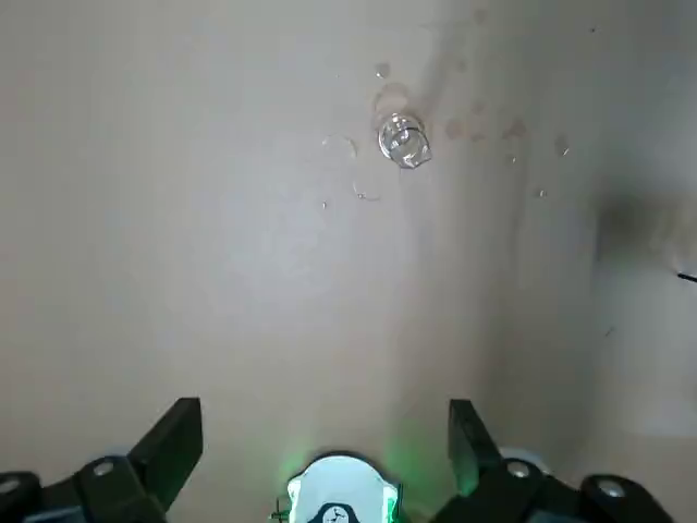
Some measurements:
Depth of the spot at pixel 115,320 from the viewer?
665 mm.
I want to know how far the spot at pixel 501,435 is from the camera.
676 mm.
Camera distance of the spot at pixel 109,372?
699 mm.
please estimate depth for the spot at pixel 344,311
627 mm.
